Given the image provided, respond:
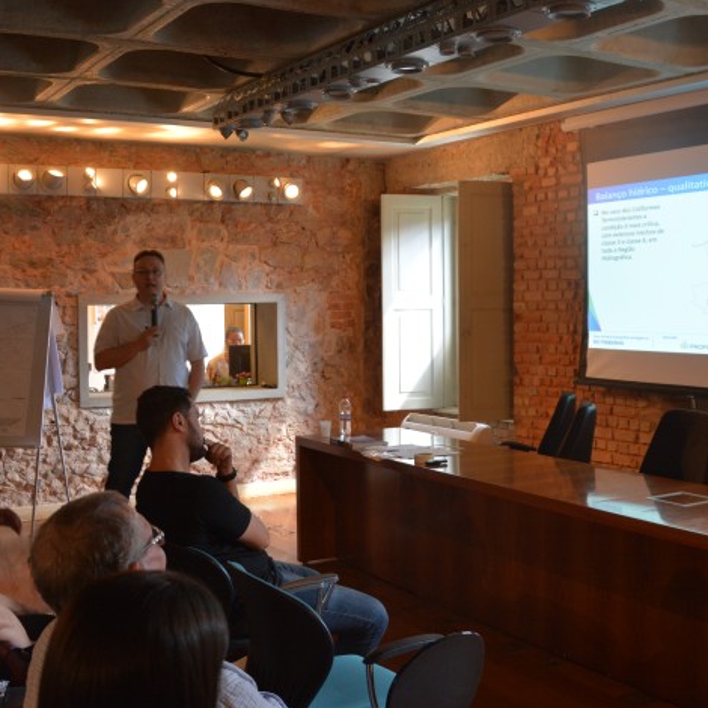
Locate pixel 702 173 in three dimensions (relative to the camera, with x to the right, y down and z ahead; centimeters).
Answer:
(216, -112, 626)

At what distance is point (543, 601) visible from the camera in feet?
15.0

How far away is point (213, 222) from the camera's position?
8590 millimetres

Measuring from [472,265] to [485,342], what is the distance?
0.61 meters

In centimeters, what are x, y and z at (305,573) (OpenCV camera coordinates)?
(-18, 82, 384)

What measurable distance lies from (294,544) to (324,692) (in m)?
3.87

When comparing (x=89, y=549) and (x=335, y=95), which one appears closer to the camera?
(x=89, y=549)

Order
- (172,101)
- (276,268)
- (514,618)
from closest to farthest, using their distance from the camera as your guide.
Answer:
(514,618)
(172,101)
(276,268)

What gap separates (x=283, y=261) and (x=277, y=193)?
595 mm

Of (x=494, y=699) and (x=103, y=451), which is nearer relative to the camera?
(x=494, y=699)

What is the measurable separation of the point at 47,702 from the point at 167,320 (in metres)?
5.01

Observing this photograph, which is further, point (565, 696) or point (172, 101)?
point (172, 101)

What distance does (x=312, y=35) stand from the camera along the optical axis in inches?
226

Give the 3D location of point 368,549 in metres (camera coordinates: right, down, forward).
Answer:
(0.08, 1.13, 5.89)

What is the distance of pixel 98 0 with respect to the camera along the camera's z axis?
523cm

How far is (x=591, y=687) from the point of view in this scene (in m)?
4.14

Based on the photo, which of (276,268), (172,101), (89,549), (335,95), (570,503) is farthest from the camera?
(276,268)

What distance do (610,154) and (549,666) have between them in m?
3.84

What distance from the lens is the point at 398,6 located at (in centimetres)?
494

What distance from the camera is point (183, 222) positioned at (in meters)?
8.46

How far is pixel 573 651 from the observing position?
4436mm

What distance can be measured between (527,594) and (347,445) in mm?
1403

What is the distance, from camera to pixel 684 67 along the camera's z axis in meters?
5.86
